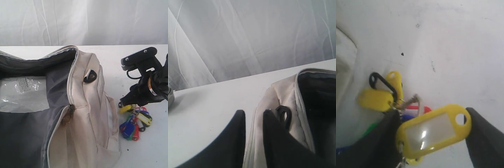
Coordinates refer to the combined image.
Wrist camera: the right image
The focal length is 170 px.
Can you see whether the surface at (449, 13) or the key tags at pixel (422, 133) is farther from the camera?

the surface at (449, 13)

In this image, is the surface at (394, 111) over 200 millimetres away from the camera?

no

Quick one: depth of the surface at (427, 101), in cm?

24.0 centimetres

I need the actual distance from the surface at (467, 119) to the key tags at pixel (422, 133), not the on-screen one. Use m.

0.028 metres

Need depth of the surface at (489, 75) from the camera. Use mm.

276 millimetres

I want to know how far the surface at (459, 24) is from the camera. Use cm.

28.3 centimetres

